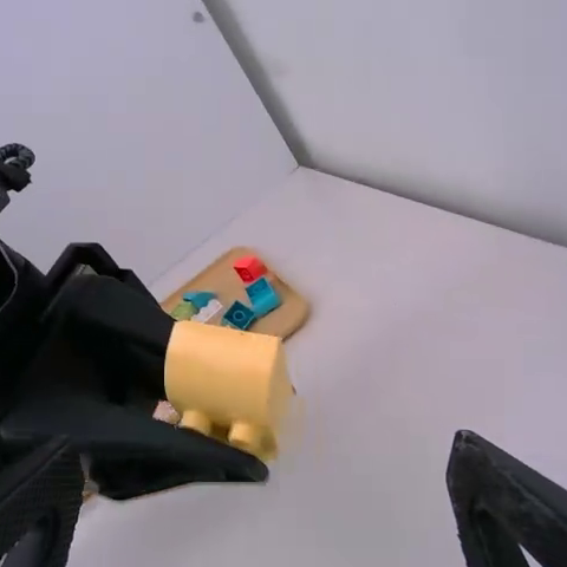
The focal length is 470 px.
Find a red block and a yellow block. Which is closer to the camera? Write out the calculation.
Red block: at (249, 266), depth ≈ 63.0 cm
Yellow block: at (228, 386), depth ≈ 13.6 cm
Comparison: 13.6 < 63.0
Answer: yellow block
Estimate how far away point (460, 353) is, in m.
0.388
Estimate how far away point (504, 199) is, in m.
0.477
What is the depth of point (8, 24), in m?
0.628
